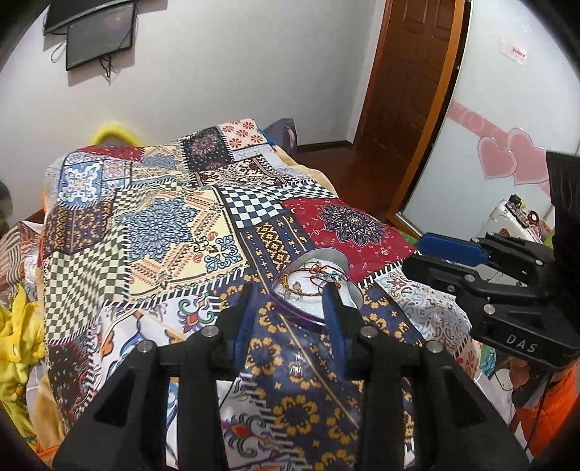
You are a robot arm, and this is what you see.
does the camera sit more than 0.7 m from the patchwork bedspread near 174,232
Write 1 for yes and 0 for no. 0
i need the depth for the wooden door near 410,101 Approx. 1.348 m
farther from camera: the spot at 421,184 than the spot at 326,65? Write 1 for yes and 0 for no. 0
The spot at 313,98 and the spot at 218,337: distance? Approx. 1.872 m
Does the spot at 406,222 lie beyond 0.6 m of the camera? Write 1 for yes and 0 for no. 1
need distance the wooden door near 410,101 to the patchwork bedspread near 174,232 Approx. 1.851 m
